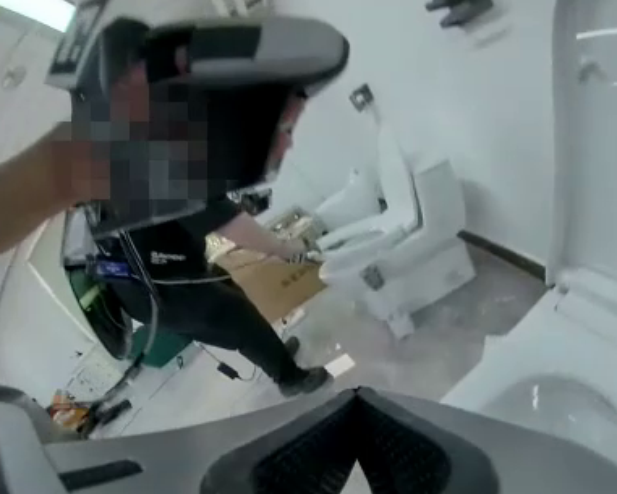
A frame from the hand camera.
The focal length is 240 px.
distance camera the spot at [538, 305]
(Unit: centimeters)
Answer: around 30.8 cm
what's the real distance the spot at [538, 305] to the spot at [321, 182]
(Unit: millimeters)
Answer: around 2415 mm
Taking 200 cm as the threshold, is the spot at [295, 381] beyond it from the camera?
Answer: no
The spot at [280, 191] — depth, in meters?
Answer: around 2.612 m
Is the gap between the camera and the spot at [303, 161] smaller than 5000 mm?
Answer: yes
